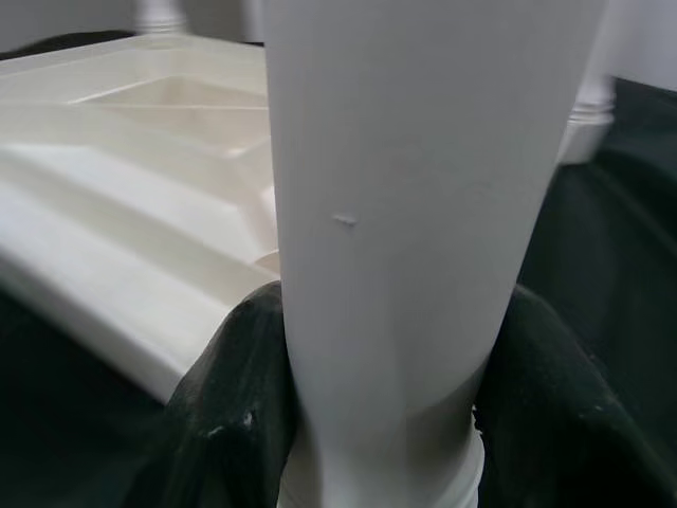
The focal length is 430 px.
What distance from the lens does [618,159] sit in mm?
339

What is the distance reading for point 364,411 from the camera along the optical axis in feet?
0.212

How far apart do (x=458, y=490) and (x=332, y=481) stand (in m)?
0.024

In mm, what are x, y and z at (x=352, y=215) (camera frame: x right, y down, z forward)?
(2, -4, 54)

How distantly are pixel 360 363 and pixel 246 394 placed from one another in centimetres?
1.6

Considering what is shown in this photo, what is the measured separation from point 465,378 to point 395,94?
42 millimetres

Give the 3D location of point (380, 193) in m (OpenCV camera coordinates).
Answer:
(0.005, -0.007, 0.052)

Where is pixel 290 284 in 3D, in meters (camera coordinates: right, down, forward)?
(-0.007, 0.005, 0.064)

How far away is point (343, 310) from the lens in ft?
0.192

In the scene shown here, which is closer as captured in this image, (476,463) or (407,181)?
(407,181)

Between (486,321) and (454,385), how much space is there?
0.037 feet

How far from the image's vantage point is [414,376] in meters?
0.061

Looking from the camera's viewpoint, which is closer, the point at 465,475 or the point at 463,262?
the point at 463,262

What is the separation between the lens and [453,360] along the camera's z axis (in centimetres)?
6.1

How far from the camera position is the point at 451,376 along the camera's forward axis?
62 mm

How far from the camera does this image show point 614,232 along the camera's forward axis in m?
0.259

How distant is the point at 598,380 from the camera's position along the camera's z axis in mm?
57

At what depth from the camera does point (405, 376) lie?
61 mm

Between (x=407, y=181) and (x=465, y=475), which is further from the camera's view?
(x=465, y=475)
